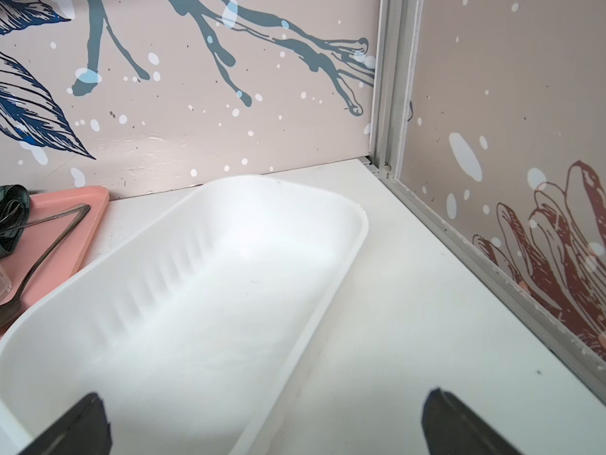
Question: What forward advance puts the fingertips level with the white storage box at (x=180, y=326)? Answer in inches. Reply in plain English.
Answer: Looks like 6 inches.

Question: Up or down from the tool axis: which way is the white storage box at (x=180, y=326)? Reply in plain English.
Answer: It's down.

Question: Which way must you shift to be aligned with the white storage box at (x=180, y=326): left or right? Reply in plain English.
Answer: Left, I think.

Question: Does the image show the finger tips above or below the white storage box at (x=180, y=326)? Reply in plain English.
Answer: The finger tips appear below the white storage box at (x=180, y=326) in the image.

